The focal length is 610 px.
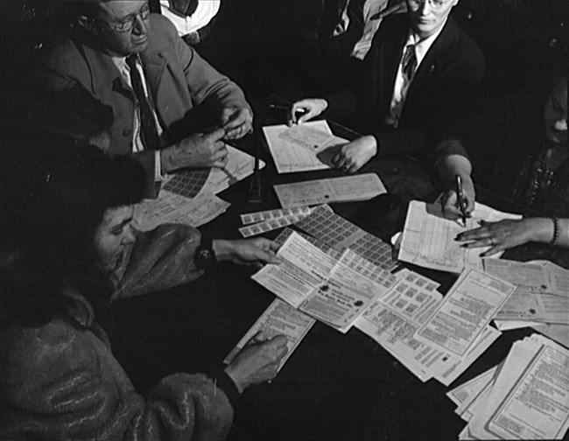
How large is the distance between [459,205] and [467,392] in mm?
563

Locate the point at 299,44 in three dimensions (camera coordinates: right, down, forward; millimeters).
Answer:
(44, -501, 1731)

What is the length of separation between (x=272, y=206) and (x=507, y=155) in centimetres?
67

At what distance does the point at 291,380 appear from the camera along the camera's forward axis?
1426mm

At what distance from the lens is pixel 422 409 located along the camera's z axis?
4.42ft

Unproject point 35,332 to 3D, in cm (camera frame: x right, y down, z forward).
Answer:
(-56, 25, 137)

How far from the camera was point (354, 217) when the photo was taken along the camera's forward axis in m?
1.76

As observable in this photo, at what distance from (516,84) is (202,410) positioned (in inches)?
43.5

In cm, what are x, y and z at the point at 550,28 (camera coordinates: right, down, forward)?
(61, -44, 140)

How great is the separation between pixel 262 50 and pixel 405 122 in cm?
53

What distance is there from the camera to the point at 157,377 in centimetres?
148

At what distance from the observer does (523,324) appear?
1.46m

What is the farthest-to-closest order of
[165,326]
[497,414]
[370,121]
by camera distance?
1. [370,121]
2. [165,326]
3. [497,414]

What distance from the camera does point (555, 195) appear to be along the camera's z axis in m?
1.60

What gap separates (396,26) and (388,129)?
32 cm

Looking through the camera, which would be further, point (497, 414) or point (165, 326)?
point (165, 326)

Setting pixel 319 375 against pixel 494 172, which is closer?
pixel 319 375

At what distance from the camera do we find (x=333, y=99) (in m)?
1.91

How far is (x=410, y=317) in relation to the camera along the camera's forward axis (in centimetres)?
149

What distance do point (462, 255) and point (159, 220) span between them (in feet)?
2.71

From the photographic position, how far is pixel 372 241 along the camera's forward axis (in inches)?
66.6

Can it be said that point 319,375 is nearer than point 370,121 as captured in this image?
Yes

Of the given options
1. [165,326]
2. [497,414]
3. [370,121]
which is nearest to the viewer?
[497,414]
